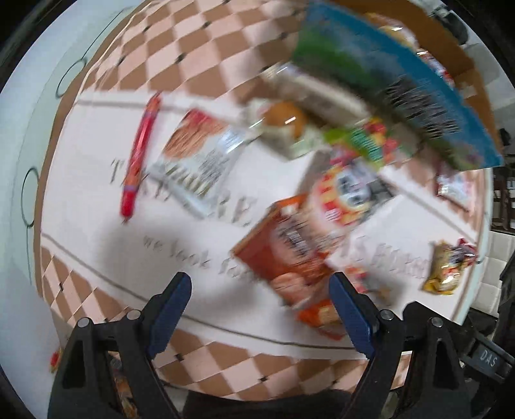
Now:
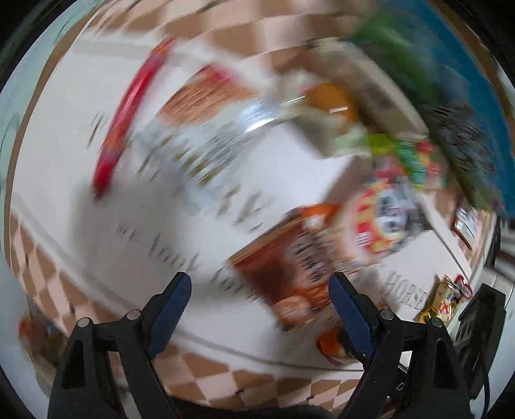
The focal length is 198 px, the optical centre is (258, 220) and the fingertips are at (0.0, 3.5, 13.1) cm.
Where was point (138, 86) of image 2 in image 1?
[143, 134]
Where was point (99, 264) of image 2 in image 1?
[129, 275]
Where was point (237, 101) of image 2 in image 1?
[214, 134]
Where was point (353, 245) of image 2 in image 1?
[325, 221]
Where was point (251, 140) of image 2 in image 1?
[231, 159]
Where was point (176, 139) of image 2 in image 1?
[178, 168]
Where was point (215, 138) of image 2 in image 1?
[205, 162]
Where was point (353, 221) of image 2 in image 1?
[319, 202]
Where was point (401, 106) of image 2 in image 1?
[339, 102]
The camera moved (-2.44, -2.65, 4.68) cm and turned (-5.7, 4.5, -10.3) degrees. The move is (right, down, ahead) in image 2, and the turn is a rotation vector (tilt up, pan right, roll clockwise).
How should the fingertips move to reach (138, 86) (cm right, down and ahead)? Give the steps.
Same point in image 1: (143, 134)
Lens distortion: too large to triangulate
Depth ≈ 11.6 cm
Right of the camera ≈ -10.2 cm
Down from the camera ≈ -11.4 cm
From the fingertips = (right, down, depth) - fingertips = (-10.2, -11.4, 11.6) - (0.0, 3.5, 13.1) = (-10.2, -14.9, -1.5) cm
Between the fingers? no
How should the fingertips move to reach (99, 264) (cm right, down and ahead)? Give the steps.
Same point in image 1: (129, 275)
Lens distortion: too large to triangulate
Depth ≈ 14.5 cm
Right of the camera ≈ -15.7 cm
Down from the camera ≈ 4.3 cm
From the fingertips = (right, down, depth) - fingertips = (-15.7, 4.3, 14.5) - (0.0, 3.5, 13.1) = (-15.7, 0.8, 1.4) cm
Between the fingers? no
